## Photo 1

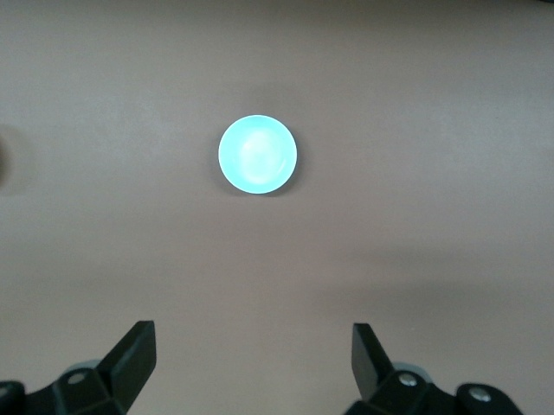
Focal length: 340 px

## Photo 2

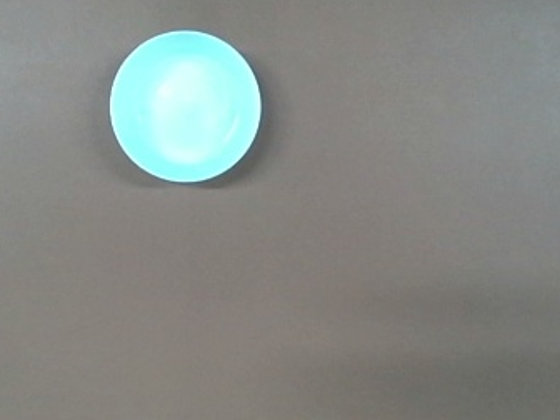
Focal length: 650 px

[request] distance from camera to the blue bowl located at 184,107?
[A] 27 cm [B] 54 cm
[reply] B
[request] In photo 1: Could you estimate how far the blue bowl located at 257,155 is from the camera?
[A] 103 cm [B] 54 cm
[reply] B
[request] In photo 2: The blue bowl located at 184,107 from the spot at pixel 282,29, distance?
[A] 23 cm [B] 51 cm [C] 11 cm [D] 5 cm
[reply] C
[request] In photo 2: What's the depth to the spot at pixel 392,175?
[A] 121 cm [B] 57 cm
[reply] B
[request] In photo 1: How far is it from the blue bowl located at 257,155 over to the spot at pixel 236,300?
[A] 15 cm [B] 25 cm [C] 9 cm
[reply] B
